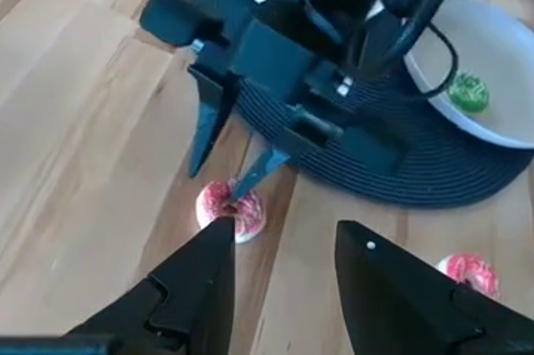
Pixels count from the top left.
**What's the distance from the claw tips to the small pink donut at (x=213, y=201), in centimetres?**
22.9

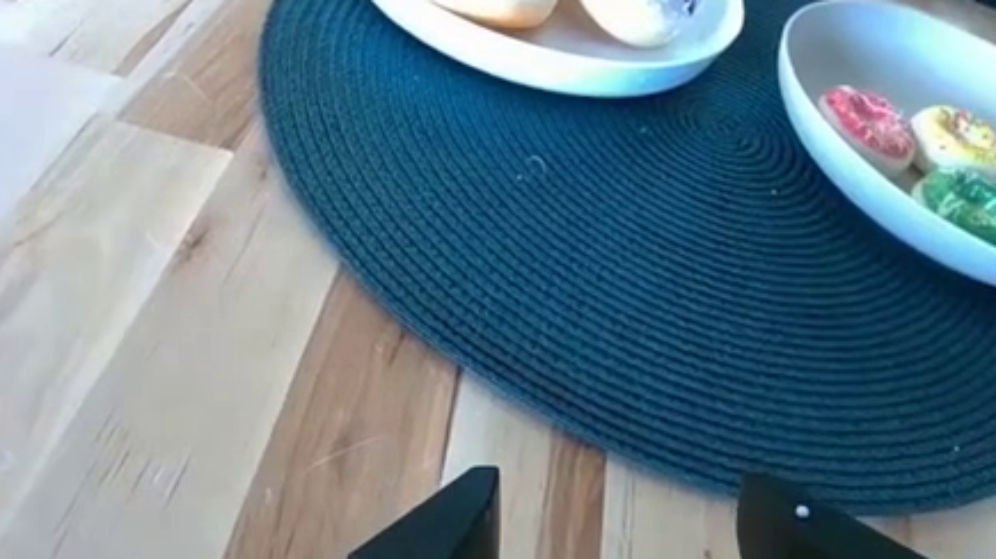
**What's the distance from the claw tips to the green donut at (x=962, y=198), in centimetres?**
27.7

